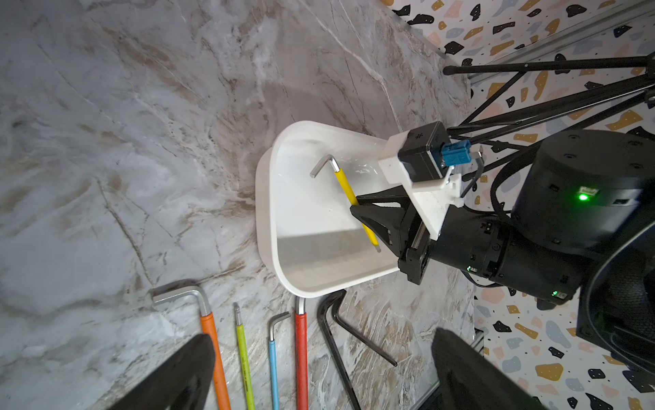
Input: I want the one farther from the camera, the point at <443, 317> or the point at <134, 105>.
(a) the point at <443, 317> (b) the point at <134, 105>
Output: (a) the point at <443, 317>
Input: I'd like the distance from the camera to the point at <105, 183>.
(a) 0.116 metres (b) 0.180 metres (c) 0.075 metres (d) 0.279 metres
Output: (b) 0.180 metres
Input: From the camera, how far is the point at <98, 283>?
(a) 0.100 metres (b) 0.177 metres
Output: (b) 0.177 metres
